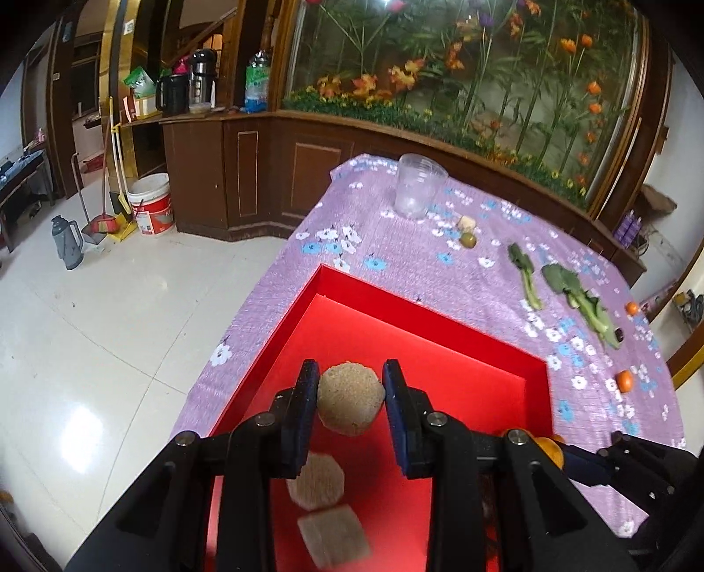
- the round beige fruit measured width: 28 mm.
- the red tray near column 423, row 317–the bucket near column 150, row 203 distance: 1681 mm.
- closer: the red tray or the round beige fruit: The round beige fruit.
